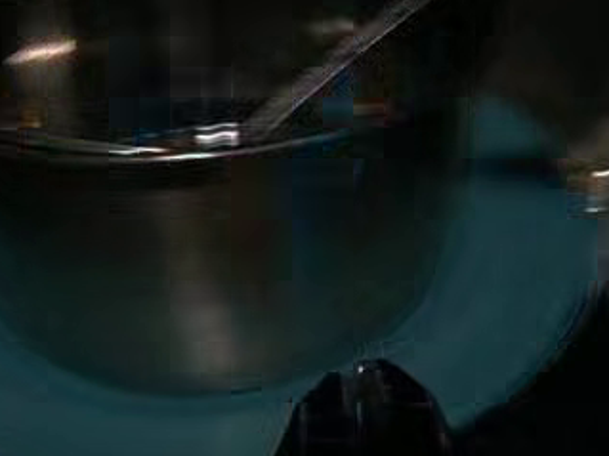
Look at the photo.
what is distance of point (96,279) to the camera
Round it. Say it as you would aloud.
=> seven inches
is point (188,25) nearer to camera compared to point (146,321)
Yes or no?
=> no
I'm trying to tell which is farther from the camera, point (243,37) or point (182,178).
=> point (243,37)
what is distance of point (367,235) to the camera
Round it. Say it as you would aloud.
=> seven inches
Estimate depth: point (121,52). Round it. Say it as you would aloud.
=> ten inches
Give the 3D distance separating point (121,52) and point (367,235). Round it. Say it as you would aloud.
=> four inches
